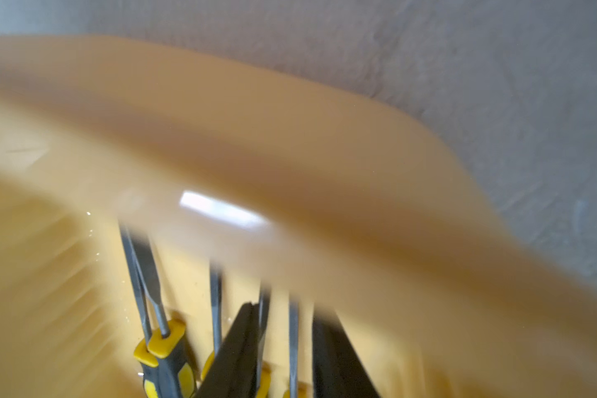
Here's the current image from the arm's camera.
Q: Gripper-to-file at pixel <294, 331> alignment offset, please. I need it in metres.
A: 0.003 meters to the right, 0.023 meters down
